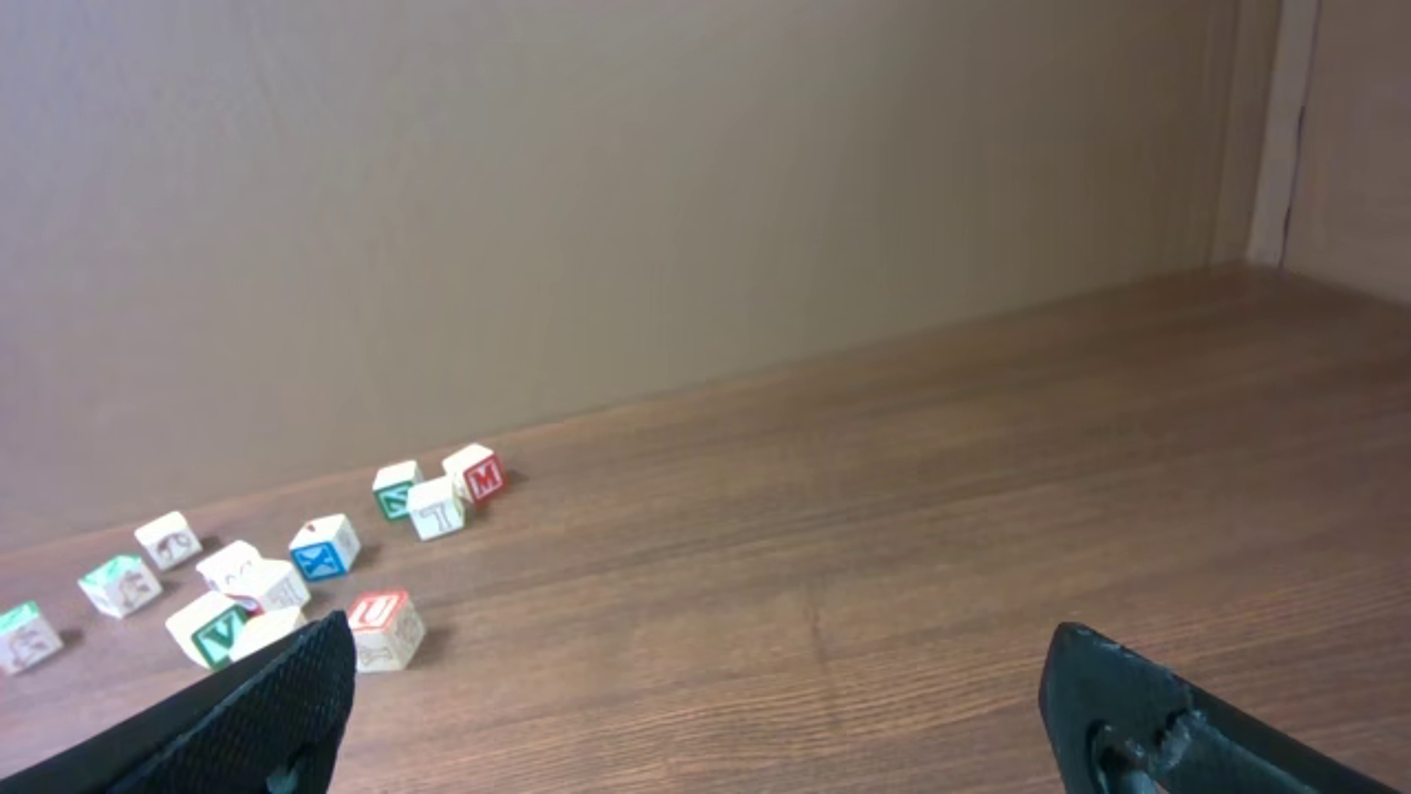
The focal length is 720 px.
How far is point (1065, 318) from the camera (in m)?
0.607
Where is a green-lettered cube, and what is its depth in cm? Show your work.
Location: (400, 475)
Edges: (397, 464), (397, 519)
Span in pixels = 519 − 464 = 55 px
Physical span ≈ 4.1 cm
Depth = focal length × physical span / span in pixels = 720 × 4.1 / 55 = 53.7 cm
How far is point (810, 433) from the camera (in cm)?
52.6
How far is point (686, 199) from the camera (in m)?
0.572
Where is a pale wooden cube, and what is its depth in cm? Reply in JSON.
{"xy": [168, 539], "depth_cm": 54.0}
